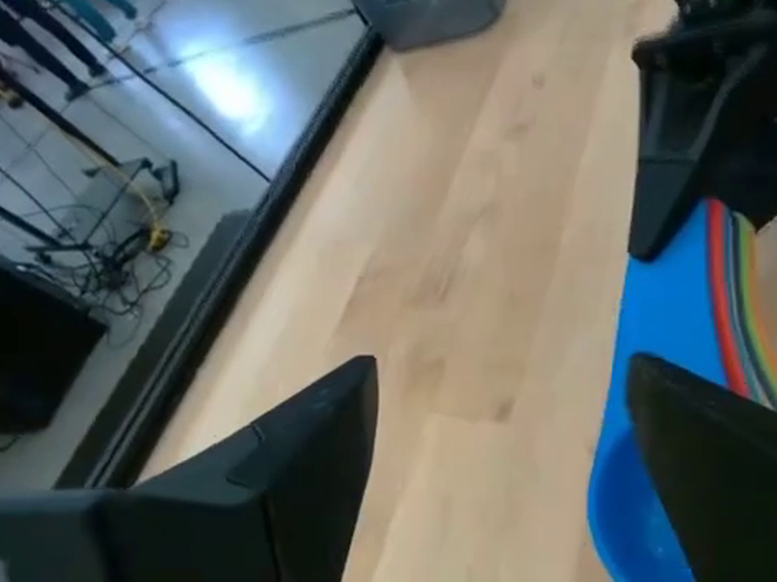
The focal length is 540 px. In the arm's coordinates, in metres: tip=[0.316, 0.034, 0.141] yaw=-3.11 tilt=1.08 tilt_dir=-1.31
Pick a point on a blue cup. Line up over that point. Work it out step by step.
Blue cup: at (635, 503)
Where the gripper would land: (628, 552)
Gap right in the image ~ 0.013 m
Gap up in the image ~ -0.002 m
Image right, in the arm's axes = (cos(yaw), sin(yaw)) = (cos(-3.11), sin(-3.11)) = (-1.000, -0.032)
Image up, in the arm's axes = (-sin(yaw), cos(yaw)) = (0.032, -1.000)
Move = gap right * image right + gap up * image up = 0.013 * (-1.000, -0.032) + (-0.002) * (0.032, -1.000) = (-0.013, 0.002) m
Target = tip + move = (0.316, 0.034) + (-0.013, 0.002) = (0.303, 0.036) m
Length of the move = sqrt((-0.013)**2 + 0.002**2) = 0.013 m
Lined up to begin with (within 0.02 m)? 0.013 < 0.02, so yes
